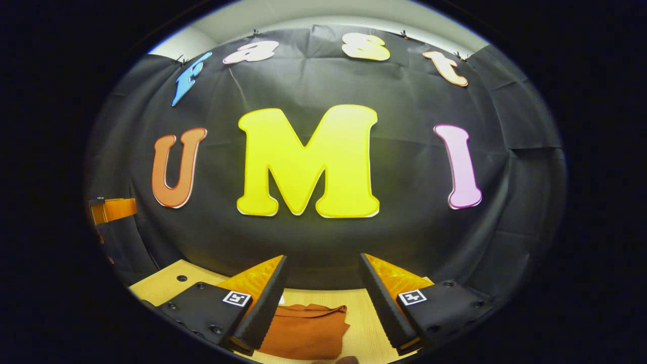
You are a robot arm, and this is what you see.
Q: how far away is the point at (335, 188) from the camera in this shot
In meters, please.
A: around 0.387 metres
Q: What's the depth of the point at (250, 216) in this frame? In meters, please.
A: around 0.391 metres
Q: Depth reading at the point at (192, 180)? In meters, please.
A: around 0.386 metres
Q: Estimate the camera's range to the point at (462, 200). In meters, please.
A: around 0.396 metres
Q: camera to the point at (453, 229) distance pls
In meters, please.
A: around 0.408 metres
